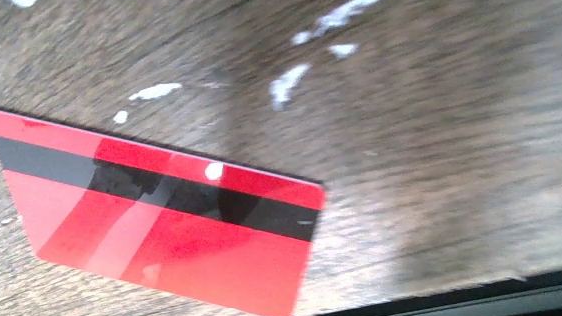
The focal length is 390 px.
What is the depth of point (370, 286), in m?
0.108
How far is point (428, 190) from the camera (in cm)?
8.6
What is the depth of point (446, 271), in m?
0.100
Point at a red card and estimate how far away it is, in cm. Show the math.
Location: (162, 219)
Endpoints: (6, 184), (308, 253)
Span in pixels = sqrt((308 - 6)^2 + (253 - 184)^2) = 310 px
Physical span: about 8.8 cm
Depth = focal length * physical span / span in pixels = 390 * 8.8 / 310 = 11.1 cm
